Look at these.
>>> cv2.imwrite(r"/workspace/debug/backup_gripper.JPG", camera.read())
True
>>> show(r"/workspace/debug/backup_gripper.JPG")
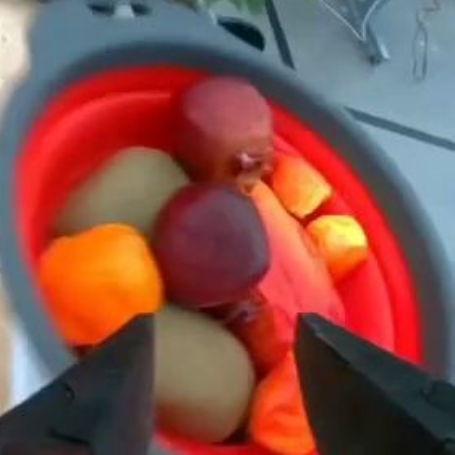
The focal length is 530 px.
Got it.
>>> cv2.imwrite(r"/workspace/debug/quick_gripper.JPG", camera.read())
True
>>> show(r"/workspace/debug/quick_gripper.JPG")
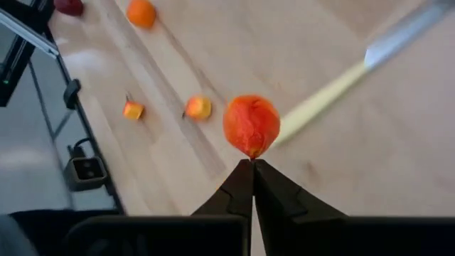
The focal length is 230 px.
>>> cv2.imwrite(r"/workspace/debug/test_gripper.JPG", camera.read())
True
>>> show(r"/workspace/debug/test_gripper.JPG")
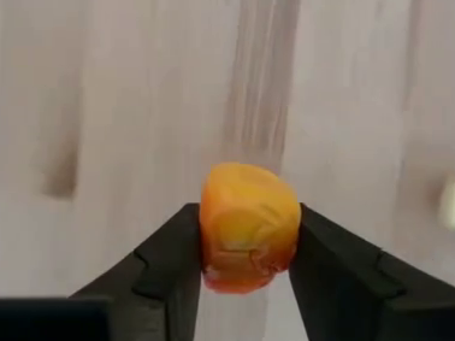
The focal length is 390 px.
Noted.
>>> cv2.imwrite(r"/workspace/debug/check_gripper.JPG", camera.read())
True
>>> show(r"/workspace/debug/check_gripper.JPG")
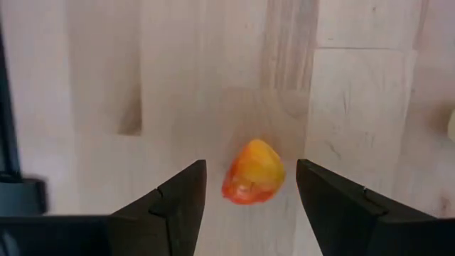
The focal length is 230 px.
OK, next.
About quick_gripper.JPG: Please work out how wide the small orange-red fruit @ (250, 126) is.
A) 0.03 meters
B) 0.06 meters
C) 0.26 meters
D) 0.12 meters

A

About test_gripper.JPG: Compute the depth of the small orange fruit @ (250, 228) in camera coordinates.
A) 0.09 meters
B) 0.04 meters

A

